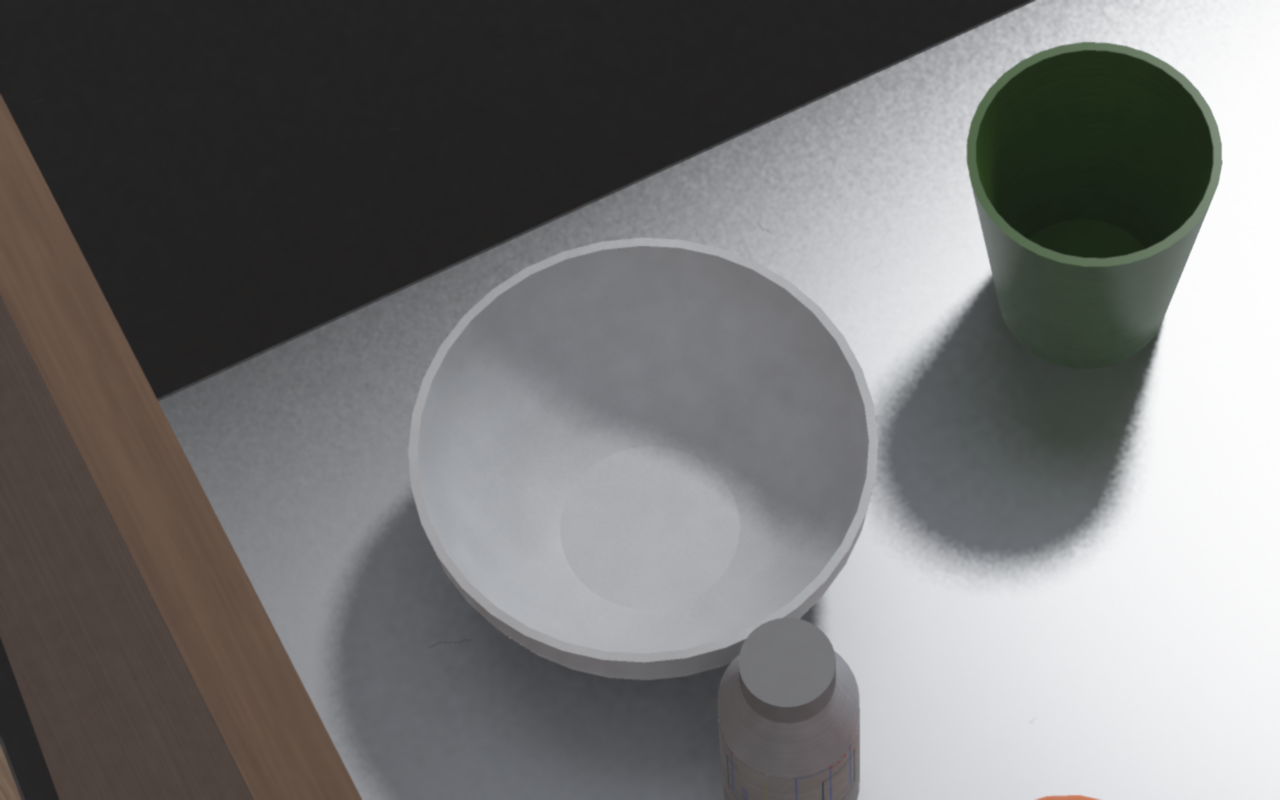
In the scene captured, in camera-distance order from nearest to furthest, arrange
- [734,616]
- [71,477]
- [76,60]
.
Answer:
1. [71,477]
2. [734,616]
3. [76,60]

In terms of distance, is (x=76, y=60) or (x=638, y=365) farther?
(x=76, y=60)

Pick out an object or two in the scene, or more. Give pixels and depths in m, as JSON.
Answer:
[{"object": "bottle", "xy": [789, 717], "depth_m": 1.656}]

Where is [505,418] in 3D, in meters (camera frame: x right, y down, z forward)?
(-0.045, 0.006, 1.780)

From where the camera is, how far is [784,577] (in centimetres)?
176.0

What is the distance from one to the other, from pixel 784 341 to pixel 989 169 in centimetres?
8.8

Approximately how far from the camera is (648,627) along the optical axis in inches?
69.44

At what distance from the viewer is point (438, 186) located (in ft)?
7.033

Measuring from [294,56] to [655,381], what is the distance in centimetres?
27.9

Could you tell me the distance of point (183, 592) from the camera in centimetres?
113.8

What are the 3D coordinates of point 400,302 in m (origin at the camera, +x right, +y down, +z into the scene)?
(-0.082, -0.033, 1.827)

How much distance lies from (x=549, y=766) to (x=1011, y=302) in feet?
0.713

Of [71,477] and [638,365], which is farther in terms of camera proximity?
[638,365]

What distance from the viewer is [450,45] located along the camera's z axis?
2054 millimetres

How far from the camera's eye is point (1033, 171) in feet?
5.886

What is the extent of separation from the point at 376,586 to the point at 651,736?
0.107 m

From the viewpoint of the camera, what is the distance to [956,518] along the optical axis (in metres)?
1.783

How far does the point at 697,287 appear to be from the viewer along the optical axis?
1772 mm
